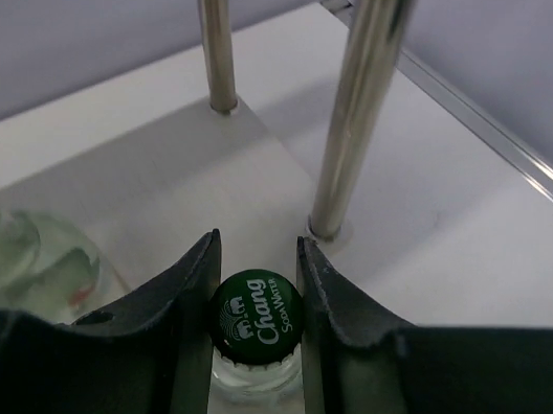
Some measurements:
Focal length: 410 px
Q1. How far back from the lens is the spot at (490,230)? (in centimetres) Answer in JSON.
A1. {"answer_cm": 40.5}

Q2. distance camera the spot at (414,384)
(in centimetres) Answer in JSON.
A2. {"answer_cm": 3.1}

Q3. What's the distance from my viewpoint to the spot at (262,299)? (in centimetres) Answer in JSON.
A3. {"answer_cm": 11.7}

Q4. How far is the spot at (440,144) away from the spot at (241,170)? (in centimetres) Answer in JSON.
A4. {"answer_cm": 24.3}

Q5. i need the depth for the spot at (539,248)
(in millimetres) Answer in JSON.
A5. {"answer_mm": 397}

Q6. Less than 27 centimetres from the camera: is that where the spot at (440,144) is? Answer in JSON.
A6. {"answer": false}

